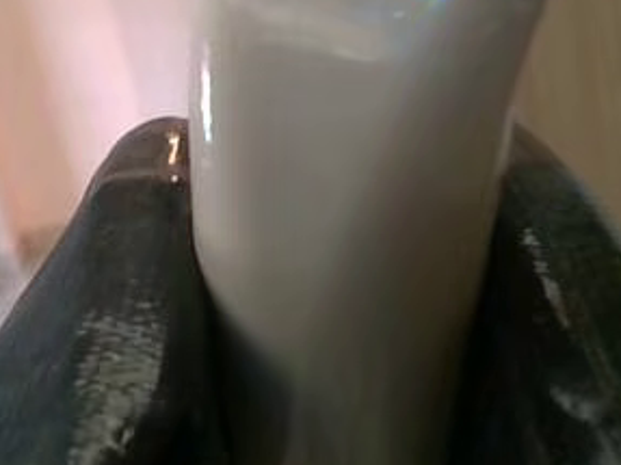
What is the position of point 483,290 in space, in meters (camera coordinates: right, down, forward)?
(0.012, 0.004, 0.066)

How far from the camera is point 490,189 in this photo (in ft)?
0.205

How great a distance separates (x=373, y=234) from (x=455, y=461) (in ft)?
0.059

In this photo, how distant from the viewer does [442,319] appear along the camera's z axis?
0.065 meters

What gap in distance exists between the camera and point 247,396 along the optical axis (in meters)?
0.067

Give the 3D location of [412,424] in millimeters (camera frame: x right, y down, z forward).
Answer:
(7, 14, 70)

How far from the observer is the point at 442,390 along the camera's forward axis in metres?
0.069

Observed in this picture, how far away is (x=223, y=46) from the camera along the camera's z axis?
5.8 centimetres

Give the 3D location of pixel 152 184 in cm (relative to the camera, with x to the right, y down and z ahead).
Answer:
(-1.2, -0.4, 6.4)

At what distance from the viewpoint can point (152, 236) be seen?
0.061 m

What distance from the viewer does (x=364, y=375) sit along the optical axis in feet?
0.216

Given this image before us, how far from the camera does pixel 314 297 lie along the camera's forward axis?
0.062m

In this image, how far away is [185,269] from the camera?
0.199 feet
